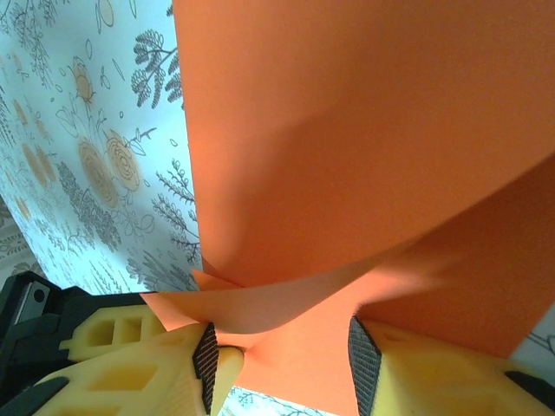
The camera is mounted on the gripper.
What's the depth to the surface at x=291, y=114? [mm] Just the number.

78

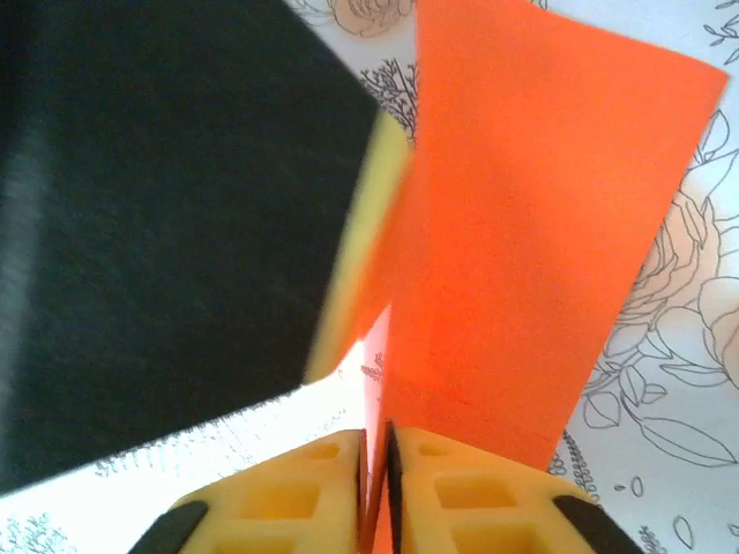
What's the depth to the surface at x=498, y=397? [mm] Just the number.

117

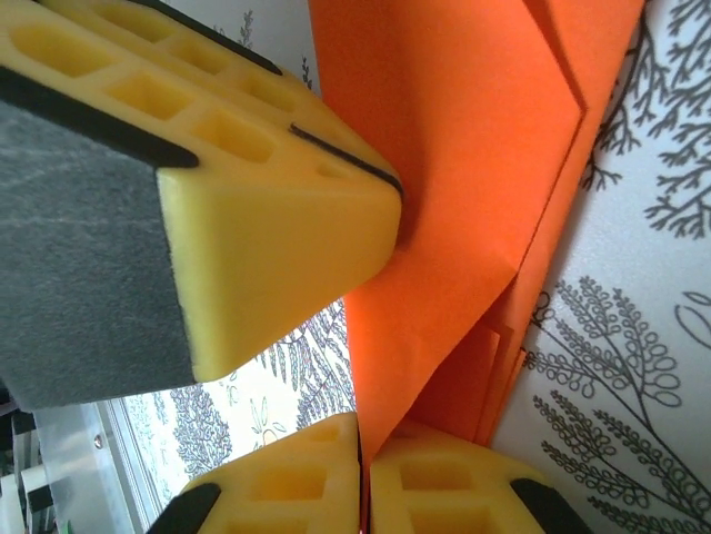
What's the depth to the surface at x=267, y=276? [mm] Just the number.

61

